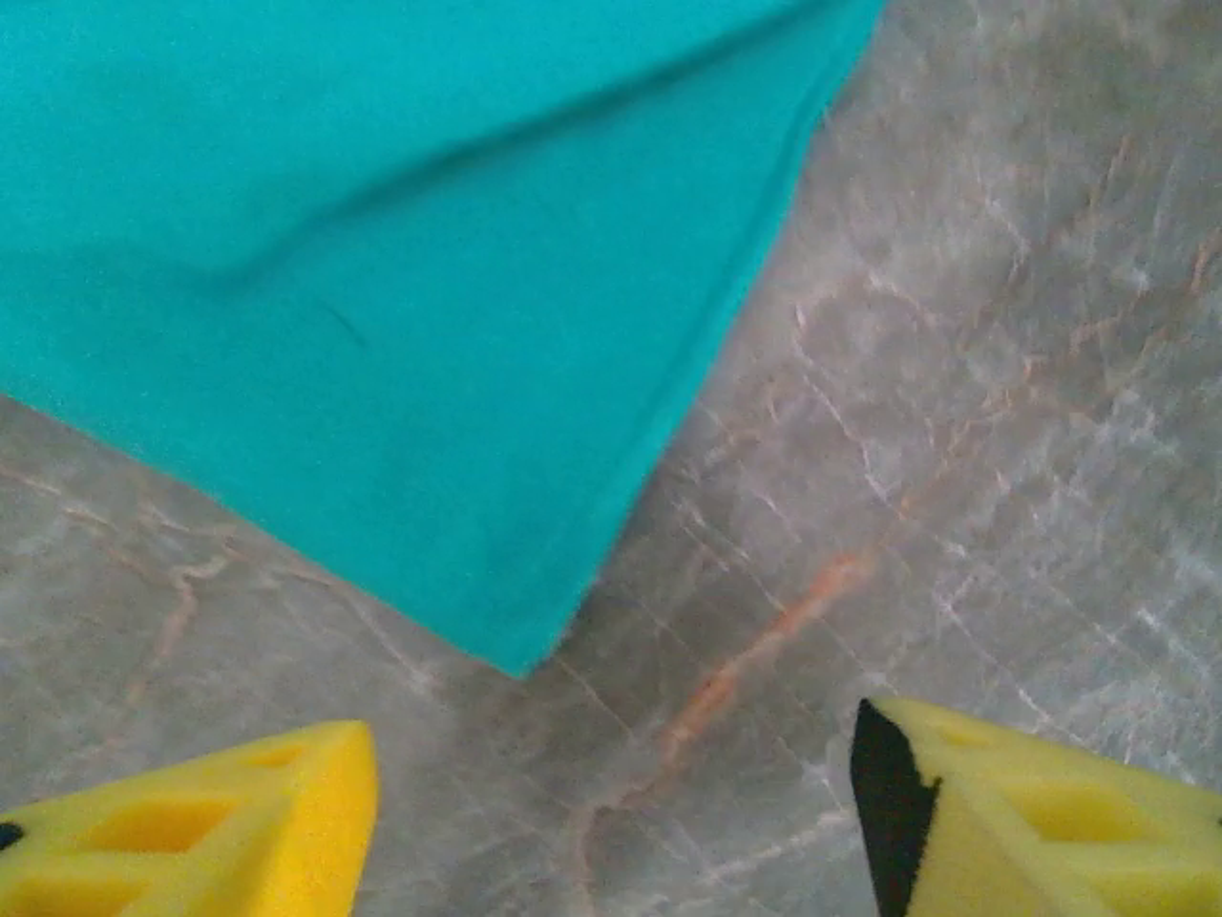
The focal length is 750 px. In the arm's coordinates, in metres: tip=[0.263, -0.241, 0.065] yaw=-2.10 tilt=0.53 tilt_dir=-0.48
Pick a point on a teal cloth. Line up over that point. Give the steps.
Teal cloth: pixel (396, 272)
Going straight down, the gripper lands at: (622, 661)
Gap right in the image ~ -0.043 m
Gap up in the image ~ 0.077 m
Image right, in the arm's axes = (cos(yaw), sin(yaw)) = (cos(-2.10), sin(-2.10)) = (-0.505, -0.863)
Image up, in the arm's axes = (-sin(yaw), cos(yaw)) = (0.863, -0.505)
Move = gap right * image right + gap up * image up = -0.043 * (-0.505, -0.863) + 0.077 * (0.863, -0.505) = (0.088, -0.002) m
Target = tip + move = (0.263, -0.241) + (0.088, -0.002) = (0.351, -0.243) m
Length of the move = sqrt(0.088**2 + (-0.002)**2) = 0.088 m
Lined up before moving (within 0.02 m)? 0.088 >= 0.02, so no
